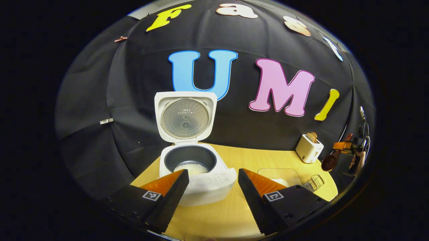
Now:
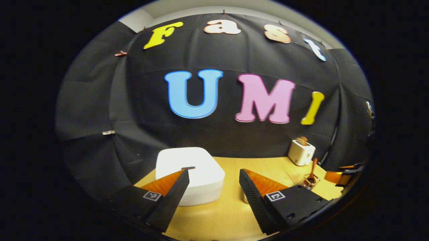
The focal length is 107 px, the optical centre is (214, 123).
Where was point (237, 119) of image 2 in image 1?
[251, 107]
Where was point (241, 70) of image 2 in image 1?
[259, 54]
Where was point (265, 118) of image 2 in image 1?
[280, 109]
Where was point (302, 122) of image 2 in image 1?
[315, 118]
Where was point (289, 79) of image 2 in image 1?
[309, 71]
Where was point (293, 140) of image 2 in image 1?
[303, 135]
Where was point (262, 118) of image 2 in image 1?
[277, 109]
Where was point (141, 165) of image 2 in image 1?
[142, 153]
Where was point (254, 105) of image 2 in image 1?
[271, 94]
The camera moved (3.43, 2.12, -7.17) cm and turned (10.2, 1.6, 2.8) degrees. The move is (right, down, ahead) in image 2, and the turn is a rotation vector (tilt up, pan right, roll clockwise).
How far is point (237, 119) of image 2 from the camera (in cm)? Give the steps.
Same point in image 1: (251, 107)
Lens distortion: small
Corrected for the turn = (251, 107) rotated by (-10.2, -1.6, -2.8) degrees = (247, 125)
Shift in x = 247 - 237 = 10 px
Pixels from centre = 247 - 214 = 33 px
Depth = (focal length × move right - pixels from centre × move ahead) / shift = (107 × 3.43 - 33 × (-7.17)) / 10 = (367.01 - (-236.61)) / 10 = 603.62 / 10 = 60.4 cm
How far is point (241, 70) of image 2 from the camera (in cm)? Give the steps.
Same point in image 1: (259, 54)
Lens distortion: too large to triangulate
Depth ≈ 49.4 cm
